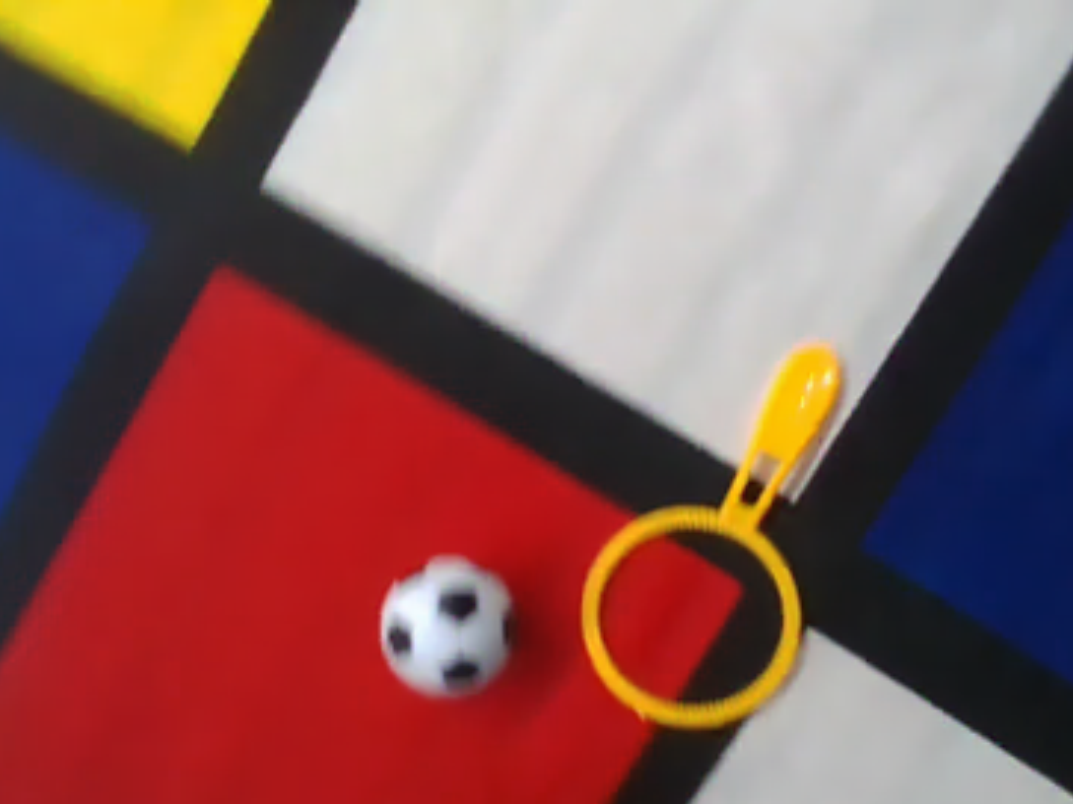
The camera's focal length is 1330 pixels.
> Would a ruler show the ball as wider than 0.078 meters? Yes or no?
No
